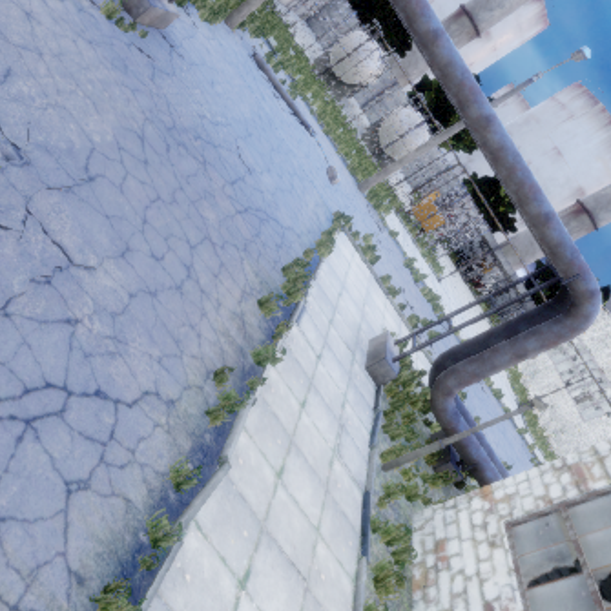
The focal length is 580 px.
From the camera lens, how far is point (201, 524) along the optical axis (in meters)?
6.55

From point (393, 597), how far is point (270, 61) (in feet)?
68.6

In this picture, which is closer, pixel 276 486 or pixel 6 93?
pixel 6 93

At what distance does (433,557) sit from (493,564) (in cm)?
122

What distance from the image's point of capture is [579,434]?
36.7 metres

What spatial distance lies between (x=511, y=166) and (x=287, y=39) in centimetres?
2155

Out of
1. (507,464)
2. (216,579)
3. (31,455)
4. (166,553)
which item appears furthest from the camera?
(507,464)

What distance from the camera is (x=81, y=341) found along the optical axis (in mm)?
6212

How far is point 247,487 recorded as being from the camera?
7680mm

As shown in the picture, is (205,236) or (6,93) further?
(205,236)

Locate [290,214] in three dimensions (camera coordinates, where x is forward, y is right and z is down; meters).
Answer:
(15.82, -0.46, -2.53)

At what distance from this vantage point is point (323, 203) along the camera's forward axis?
20.0 metres

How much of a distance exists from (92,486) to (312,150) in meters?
19.5

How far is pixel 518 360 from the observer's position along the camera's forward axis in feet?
45.8

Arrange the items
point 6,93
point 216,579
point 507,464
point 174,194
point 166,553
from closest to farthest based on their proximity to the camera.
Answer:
point 166,553 < point 216,579 < point 6,93 < point 174,194 < point 507,464

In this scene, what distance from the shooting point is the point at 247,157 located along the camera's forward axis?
14.8 m

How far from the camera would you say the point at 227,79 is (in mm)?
17210

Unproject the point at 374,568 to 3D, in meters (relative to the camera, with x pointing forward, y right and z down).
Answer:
(9.60, 1.03, 4.10)

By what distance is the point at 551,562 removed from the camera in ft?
39.0

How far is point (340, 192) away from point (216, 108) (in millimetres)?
9502

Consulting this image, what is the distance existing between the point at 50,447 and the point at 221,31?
1830cm

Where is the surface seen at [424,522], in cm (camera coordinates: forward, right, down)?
(1197, 225, 420)
